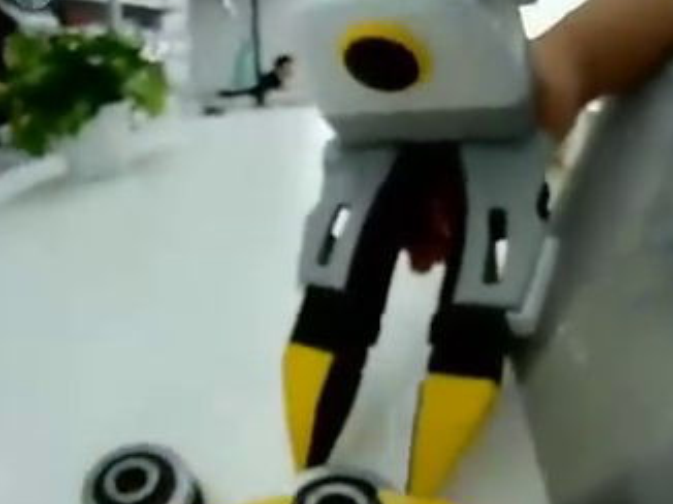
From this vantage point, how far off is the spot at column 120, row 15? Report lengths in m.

approximately 2.909 m

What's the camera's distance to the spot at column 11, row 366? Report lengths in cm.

approximately 20.7 cm

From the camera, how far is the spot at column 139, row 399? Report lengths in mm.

approximately 189 mm

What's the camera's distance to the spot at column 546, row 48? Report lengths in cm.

approximately 19.0 cm

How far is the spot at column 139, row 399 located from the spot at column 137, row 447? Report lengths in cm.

approximately 5.6 cm

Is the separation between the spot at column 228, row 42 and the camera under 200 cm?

no

